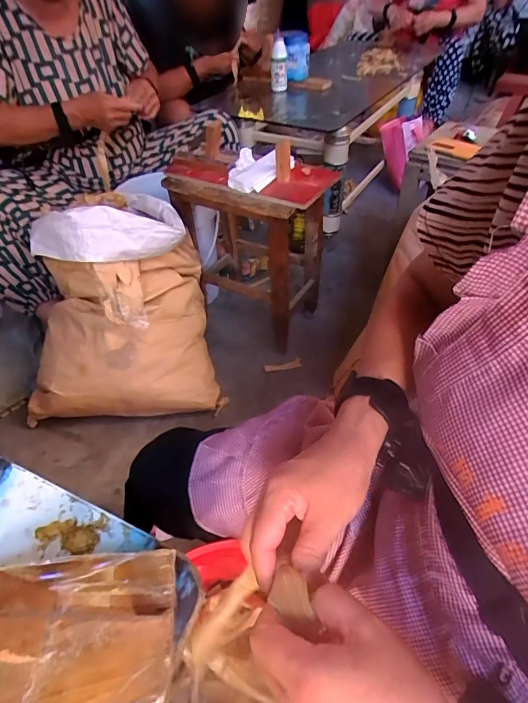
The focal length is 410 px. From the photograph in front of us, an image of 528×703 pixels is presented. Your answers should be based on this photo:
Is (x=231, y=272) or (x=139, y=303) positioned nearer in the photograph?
(x=139, y=303)

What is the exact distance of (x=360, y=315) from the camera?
124.0 centimetres

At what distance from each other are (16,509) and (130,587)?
0.459 ft

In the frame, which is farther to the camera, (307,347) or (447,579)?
(307,347)

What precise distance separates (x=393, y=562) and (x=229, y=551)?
204 mm

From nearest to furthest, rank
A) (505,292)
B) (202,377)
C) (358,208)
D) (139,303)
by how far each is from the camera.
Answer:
1. (505,292)
2. (139,303)
3. (202,377)
4. (358,208)

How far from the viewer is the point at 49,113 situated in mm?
931

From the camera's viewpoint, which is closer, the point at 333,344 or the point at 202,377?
the point at 202,377

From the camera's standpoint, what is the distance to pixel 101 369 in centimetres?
89.3

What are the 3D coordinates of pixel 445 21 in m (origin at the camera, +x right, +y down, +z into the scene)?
(0.879, -1.603, 1.966)

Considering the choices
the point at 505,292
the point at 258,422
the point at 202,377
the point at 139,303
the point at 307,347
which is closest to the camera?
the point at 505,292

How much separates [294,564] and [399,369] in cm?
18.3

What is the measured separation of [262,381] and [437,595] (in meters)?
0.83

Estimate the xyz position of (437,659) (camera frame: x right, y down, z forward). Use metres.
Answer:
(0.122, 0.216, 0.285)

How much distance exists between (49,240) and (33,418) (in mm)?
453

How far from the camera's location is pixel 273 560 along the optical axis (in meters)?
0.28

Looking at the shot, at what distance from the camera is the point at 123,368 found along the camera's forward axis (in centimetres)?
90.3

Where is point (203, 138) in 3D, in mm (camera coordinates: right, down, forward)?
(-141, -502, 952)

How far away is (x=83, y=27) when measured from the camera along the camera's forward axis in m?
1.11

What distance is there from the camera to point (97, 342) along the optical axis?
0.88 meters

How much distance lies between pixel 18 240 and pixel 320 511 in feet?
3.44

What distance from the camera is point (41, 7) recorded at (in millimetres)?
1004

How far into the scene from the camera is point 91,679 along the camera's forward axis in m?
0.25
